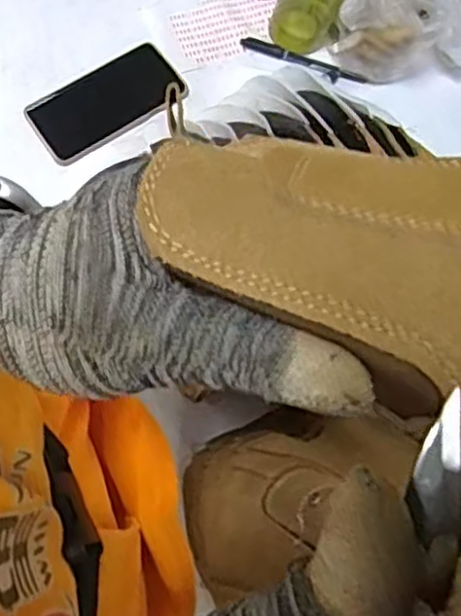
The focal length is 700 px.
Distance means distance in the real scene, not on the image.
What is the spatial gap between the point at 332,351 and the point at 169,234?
0.049 m

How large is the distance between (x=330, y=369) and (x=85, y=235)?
0.072 metres

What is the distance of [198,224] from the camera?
17.8 centimetres

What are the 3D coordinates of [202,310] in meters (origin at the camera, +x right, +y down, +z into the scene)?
(-0.008, 0.000, 0.190)

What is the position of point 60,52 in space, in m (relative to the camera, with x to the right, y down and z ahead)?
(-0.185, -0.280, 0.713)

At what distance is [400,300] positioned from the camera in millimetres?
163

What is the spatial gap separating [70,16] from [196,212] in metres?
0.648

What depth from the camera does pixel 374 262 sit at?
6.49 inches

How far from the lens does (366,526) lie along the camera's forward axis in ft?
0.507

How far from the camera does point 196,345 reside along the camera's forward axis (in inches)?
7.36

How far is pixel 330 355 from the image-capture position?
0.181 meters

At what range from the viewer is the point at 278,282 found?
0.171m

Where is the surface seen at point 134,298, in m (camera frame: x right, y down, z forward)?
(-0.026, -0.003, 0.187)

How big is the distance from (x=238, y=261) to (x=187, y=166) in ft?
0.100

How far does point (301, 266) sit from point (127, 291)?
0.155ft

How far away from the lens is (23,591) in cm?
30.0

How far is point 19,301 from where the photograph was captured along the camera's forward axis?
0.643 ft

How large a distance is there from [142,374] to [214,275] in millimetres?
34
